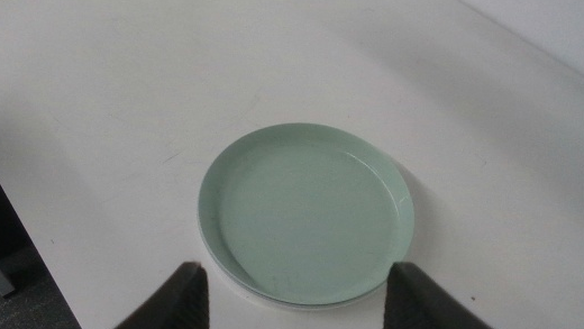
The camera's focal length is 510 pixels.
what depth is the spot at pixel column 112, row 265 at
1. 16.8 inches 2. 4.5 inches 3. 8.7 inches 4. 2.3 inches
1.

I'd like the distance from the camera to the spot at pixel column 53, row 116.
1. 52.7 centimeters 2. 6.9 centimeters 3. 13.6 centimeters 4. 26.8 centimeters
1.

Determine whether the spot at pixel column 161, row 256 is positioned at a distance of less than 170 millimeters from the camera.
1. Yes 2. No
2.

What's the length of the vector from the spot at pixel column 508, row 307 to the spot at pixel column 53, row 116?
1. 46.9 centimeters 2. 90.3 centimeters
1.

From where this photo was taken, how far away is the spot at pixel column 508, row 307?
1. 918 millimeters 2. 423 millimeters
2.

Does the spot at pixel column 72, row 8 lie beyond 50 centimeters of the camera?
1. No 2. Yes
2.

